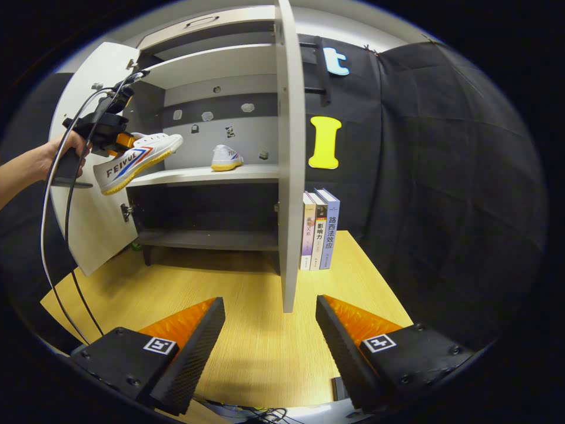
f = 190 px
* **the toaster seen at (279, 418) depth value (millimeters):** not visible
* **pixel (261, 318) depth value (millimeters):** 369
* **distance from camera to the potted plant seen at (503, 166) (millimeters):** no potted plant in view
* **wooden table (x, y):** (255, 341)
